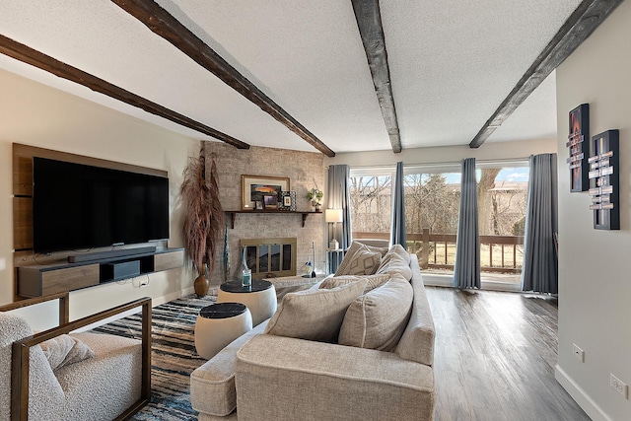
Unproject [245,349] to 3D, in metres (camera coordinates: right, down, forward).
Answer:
(-0.30, 0.58, 1.26)

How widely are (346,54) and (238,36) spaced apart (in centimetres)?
80

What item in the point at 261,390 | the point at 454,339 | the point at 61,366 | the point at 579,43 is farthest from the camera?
the point at 454,339

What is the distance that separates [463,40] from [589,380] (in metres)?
2.37

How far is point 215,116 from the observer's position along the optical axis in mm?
3648

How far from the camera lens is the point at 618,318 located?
1.65 m

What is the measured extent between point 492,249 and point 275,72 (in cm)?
465

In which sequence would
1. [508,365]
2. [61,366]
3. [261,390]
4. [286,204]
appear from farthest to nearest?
[286,204] → [508,365] → [61,366] → [261,390]

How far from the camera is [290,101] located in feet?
10.4

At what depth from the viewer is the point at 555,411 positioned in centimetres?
192

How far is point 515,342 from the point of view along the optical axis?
2.93 m

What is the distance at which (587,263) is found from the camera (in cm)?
197

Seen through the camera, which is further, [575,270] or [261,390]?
[575,270]

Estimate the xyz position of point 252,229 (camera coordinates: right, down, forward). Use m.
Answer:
(-1.08, 0.32, 5.18)

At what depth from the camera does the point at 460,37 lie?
6.72ft

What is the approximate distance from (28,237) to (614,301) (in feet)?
14.4

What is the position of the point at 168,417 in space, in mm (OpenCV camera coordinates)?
(-881, 1238, 1789)

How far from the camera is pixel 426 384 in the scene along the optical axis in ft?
3.51

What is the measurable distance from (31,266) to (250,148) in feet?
10.7

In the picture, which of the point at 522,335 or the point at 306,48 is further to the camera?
the point at 522,335

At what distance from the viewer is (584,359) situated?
1.96 m

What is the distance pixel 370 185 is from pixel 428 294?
2229 millimetres

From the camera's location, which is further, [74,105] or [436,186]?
[436,186]
